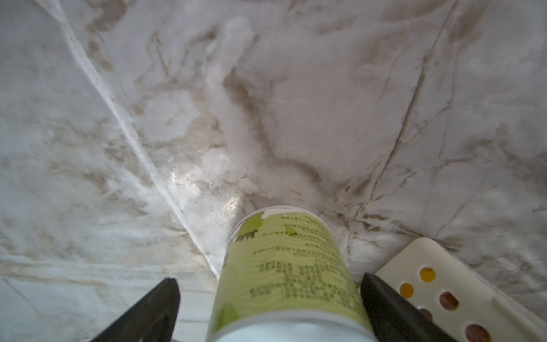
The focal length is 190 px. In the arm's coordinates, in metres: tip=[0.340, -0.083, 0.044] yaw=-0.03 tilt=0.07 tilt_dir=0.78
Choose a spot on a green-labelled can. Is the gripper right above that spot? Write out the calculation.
Green-labelled can: pixel (284, 275)
Where the gripper would land: (267, 238)
Offset right in the image ≈ 0.004 m
Offset up in the image ≈ 0.028 m, ignoring height (the point only appears below the landing spot because of the viewpoint)
Image right, in the arm's axes = (cos(yaw), sin(yaw)) = (cos(-0.03), sin(-0.03)) = (1.000, -0.030)
Image up, in the arm's axes = (-sin(yaw), cos(yaw)) = (0.030, 1.000)
Move = offset right * image right + offset up * image up = 0.004 * (1.000, -0.030) + 0.028 * (0.030, 1.000) = (0.005, 0.028) m
New position = tip + move = (0.340, -0.083) + (0.005, 0.028) = (0.345, -0.055) m
Length of the move = sqrt(0.005^2 + 0.028^2) = 0.028 m
Lined up (within 0.02 m)? 0.028 >= 0.02, so no
